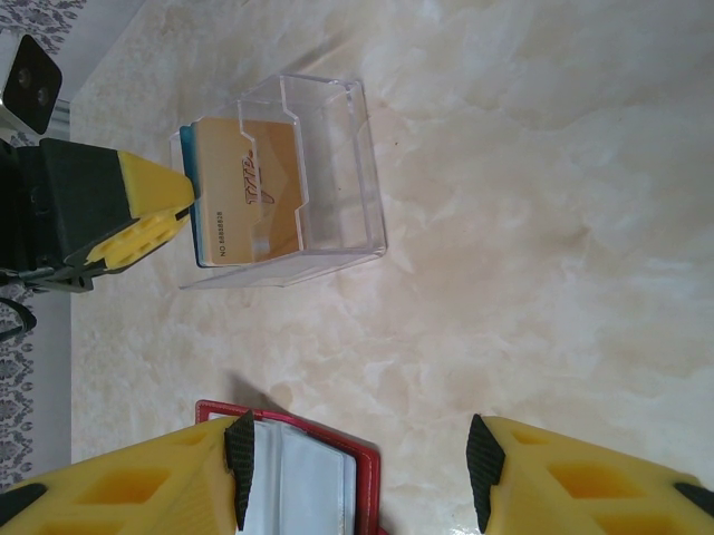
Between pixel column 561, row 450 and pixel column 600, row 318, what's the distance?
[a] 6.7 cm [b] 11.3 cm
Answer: b
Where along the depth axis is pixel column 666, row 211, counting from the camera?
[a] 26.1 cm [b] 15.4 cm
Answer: b
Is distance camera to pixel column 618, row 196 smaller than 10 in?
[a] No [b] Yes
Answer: b
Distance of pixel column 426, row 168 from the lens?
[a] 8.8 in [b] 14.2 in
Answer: a
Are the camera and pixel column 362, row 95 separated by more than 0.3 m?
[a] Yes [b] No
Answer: b
